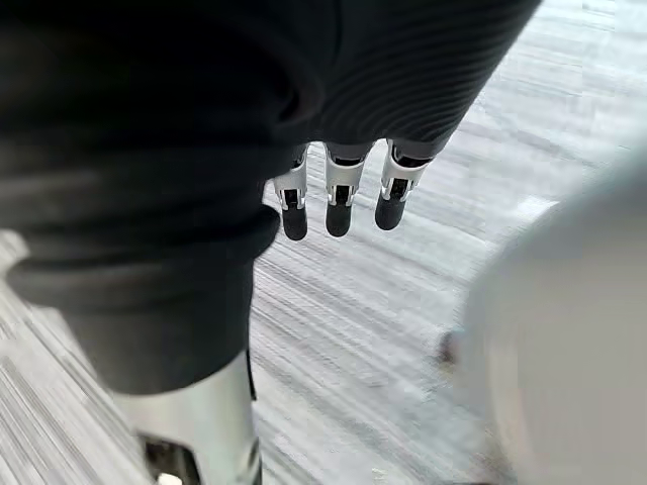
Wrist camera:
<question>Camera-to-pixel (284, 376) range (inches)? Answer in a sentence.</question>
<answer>The estimated depth of pixel (284, 376) from the camera is 22.1 inches.</answer>
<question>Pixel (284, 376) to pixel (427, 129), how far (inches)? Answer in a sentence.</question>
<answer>The estimated distance from pixel (427, 129) to pixel (284, 376) is 21.5 inches.</answer>
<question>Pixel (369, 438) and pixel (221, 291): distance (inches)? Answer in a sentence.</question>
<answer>The 3D distance between pixel (369, 438) and pixel (221, 291) comes to 20.8 inches.</answer>
